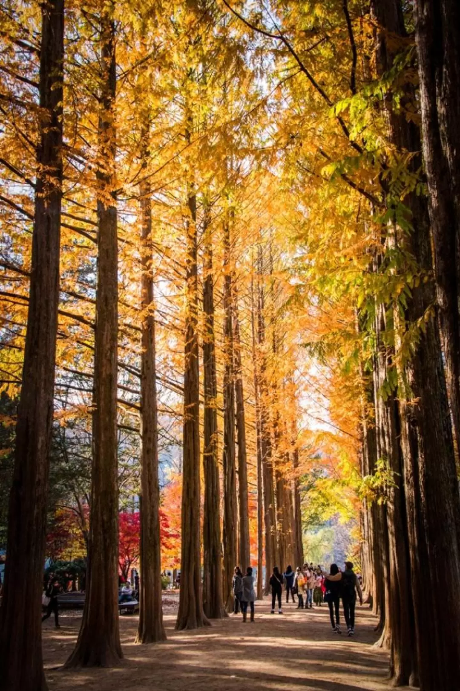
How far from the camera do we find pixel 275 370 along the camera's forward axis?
16094mm

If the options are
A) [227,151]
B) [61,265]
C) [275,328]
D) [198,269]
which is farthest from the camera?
[275,328]

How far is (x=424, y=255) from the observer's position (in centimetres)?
596

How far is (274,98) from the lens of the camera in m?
6.44

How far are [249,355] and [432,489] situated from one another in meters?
18.5

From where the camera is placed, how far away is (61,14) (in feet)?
26.1

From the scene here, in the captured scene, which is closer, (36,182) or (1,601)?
(1,601)

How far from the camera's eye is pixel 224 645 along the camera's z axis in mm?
10352

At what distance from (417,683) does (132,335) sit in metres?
9.08

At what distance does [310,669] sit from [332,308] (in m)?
8.18

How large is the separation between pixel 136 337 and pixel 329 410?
729cm

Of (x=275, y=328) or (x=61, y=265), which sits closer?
(x=61, y=265)

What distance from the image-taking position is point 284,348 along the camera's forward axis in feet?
71.7

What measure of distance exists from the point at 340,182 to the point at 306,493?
3779cm

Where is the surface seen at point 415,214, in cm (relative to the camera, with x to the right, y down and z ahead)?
(206, -145, 609)

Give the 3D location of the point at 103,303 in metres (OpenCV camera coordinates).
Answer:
(-2.31, -0.77, 10.00)

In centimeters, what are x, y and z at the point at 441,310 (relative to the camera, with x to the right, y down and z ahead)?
(114, -19, 297)

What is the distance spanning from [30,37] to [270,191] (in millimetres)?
4486

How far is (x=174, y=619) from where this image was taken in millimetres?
17219

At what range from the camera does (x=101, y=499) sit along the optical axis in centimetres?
926

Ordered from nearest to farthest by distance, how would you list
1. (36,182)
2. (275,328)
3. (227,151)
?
(227,151) < (36,182) < (275,328)

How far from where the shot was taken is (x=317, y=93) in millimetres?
6652

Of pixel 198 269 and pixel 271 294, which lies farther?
pixel 271 294
